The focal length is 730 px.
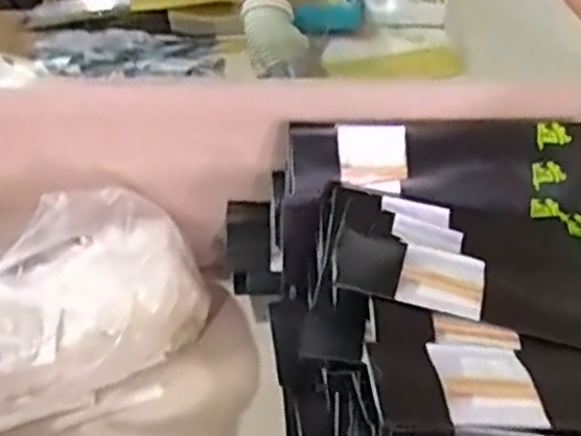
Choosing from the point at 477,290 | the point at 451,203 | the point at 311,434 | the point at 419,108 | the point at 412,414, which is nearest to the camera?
the point at 412,414

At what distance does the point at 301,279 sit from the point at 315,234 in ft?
0.13

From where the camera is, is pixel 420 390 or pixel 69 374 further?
pixel 69 374

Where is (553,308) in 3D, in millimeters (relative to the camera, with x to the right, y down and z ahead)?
(193, 67, 518)

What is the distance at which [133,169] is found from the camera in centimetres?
73.5

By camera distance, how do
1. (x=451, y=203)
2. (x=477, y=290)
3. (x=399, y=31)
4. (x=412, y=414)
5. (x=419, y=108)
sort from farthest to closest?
(x=399, y=31) → (x=419, y=108) → (x=451, y=203) → (x=477, y=290) → (x=412, y=414)

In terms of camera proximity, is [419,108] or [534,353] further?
[419,108]

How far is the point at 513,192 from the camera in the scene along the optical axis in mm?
648

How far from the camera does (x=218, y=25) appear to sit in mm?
1142

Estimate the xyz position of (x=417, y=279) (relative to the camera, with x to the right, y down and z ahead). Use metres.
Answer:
(0.092, 0.044, 0.519)

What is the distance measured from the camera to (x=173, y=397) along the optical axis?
628 mm

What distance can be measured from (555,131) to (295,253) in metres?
0.27

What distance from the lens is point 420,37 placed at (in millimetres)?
1175

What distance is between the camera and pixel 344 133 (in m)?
0.64

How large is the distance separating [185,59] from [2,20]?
291 millimetres

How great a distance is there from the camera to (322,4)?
115.6 cm

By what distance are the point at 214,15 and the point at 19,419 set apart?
0.71 metres

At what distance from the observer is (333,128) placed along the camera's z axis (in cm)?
64.1

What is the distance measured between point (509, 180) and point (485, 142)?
4.1cm

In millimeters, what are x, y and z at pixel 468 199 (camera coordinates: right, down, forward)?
(159, -17, 640)

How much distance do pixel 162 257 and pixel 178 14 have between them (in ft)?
2.05

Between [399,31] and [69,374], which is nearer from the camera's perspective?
[69,374]

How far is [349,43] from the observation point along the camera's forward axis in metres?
1.14
